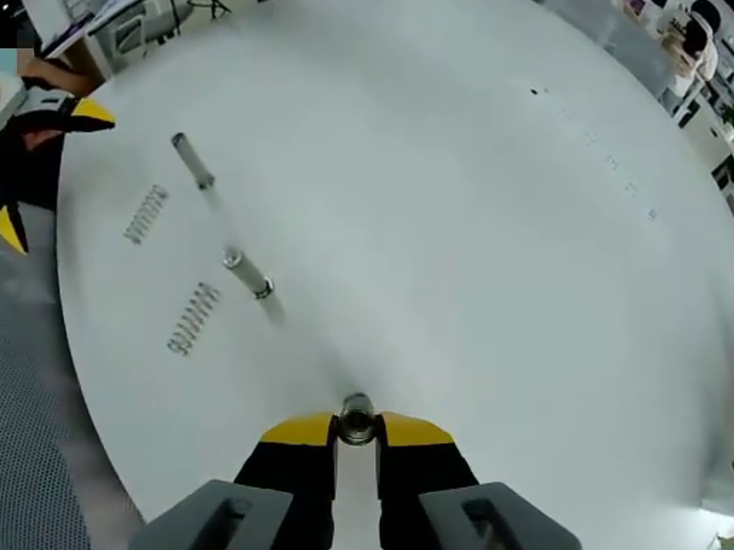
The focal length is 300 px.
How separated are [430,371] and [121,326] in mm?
230

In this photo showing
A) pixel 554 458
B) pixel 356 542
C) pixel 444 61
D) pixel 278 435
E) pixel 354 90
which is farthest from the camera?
pixel 444 61

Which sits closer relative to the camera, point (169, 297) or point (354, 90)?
point (169, 297)

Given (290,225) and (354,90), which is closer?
(290,225)

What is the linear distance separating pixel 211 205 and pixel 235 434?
6.72 inches

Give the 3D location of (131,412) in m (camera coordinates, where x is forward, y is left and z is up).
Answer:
(0.153, 0.171, -0.101)

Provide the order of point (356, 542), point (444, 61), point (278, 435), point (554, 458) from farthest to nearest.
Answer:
point (444, 61)
point (554, 458)
point (356, 542)
point (278, 435)

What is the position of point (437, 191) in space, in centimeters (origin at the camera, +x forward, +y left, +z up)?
(22.4, -5.5, 6.5)

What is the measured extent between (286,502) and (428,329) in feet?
0.490

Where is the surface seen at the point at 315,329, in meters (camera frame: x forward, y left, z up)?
(0.184, 0.032, -0.034)

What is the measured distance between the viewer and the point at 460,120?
0.256 meters

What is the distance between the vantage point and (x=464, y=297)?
0.642 ft

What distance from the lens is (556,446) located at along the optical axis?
6.33 inches

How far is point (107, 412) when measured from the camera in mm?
150

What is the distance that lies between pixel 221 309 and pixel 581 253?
288 millimetres

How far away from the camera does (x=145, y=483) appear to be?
0.135 m

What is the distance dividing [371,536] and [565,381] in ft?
0.564

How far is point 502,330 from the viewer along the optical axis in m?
0.189

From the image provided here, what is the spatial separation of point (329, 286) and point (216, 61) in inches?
13.99

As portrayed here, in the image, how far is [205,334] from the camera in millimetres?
178

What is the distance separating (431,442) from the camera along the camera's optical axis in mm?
81

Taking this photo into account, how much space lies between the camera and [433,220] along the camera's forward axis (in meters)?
0.214

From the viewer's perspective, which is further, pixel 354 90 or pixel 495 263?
pixel 354 90
